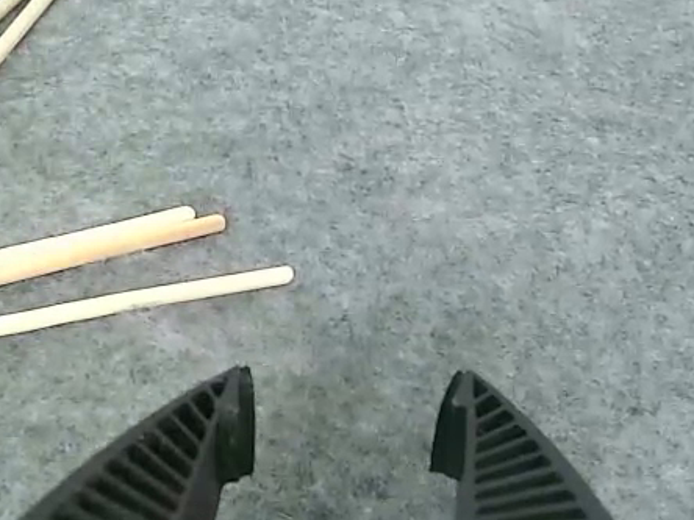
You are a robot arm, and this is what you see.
Operator: Estimate depth: the point at <493, 72>. Give it in inches. Just the number.
Robot: 10.1
Operator: Estimate depth: the point at <172, 130>. Give it in inches. Just the number.
Robot: 8.7
Operator: Estimate depth: the point at <354, 409>. Give it in inches. Just the number.
Robot: 7.2
Operator: Estimate depth: the point at <19, 136>. Give it in inches. Just the number.
Robot: 8.3
Operator: Estimate depth: the point at <238, 92>. Give it in inches. Just the number.
Robot: 9.2
Operator: Estimate depth: the point at <185, 291>. Give it in inches. Just the number.
Robot: 7.5
Operator: From this vantage point, how far off is the point at <13, 260> in inches? Just the number.
Robot: 7.3
